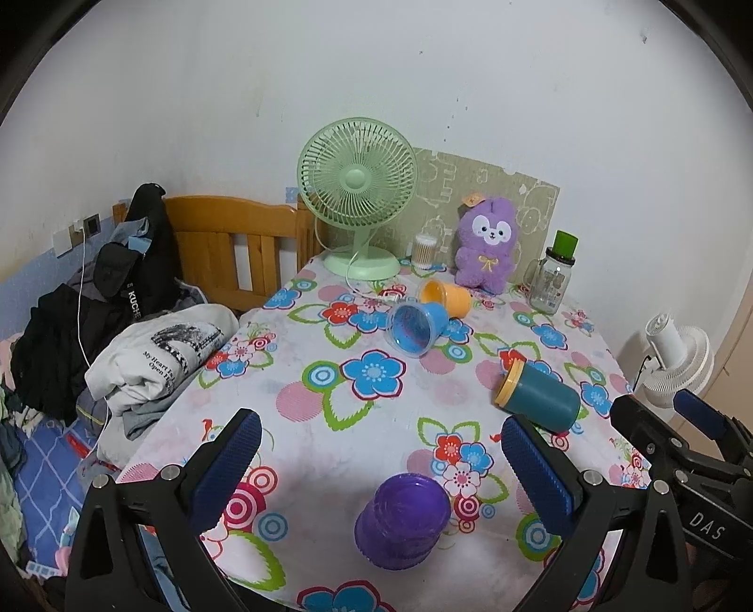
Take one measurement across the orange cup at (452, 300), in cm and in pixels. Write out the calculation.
Physical size ≈ 9.3 cm
Edges: (423, 284), (469, 309)
Size in pixels = √((469 − 423)² + (309 − 284)²) = 52 px
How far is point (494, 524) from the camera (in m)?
0.216
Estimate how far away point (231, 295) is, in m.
0.870
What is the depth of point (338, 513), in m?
0.220
